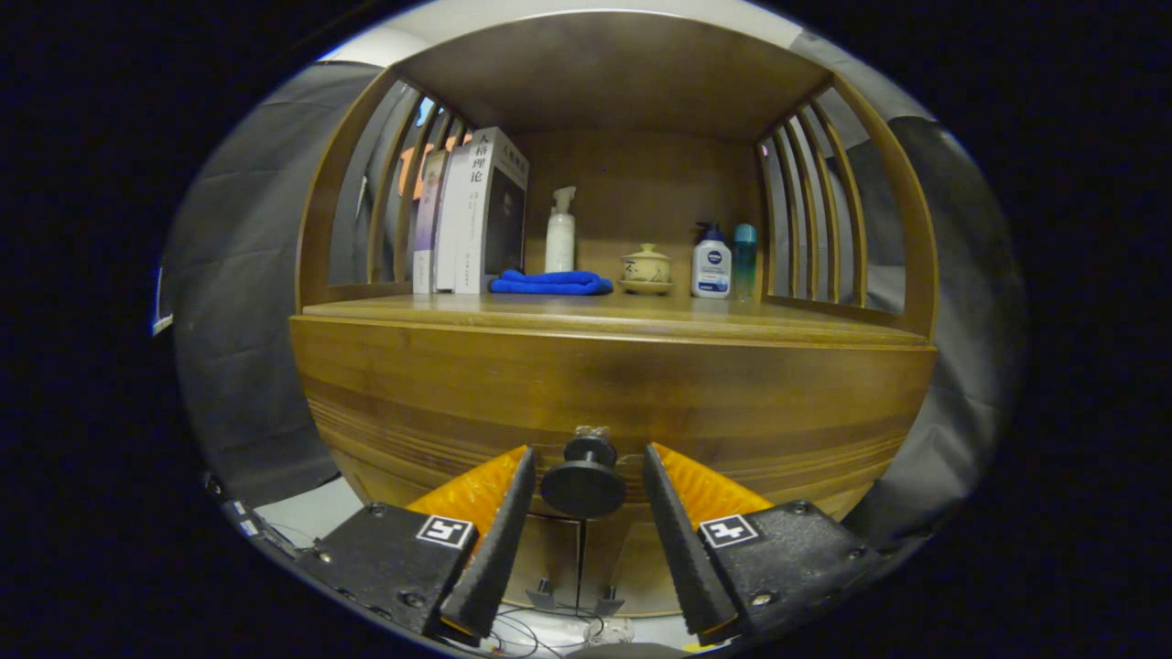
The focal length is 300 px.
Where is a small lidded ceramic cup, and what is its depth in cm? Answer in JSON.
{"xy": [646, 266], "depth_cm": 39.2}
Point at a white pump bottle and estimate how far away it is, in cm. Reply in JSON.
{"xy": [561, 234], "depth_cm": 43.1}
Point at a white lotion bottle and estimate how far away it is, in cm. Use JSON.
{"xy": [712, 264], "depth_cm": 42.0}
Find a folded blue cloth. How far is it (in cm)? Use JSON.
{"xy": [550, 284], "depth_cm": 34.4}
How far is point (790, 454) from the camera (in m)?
0.129
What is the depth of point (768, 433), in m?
0.128
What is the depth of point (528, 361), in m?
0.131
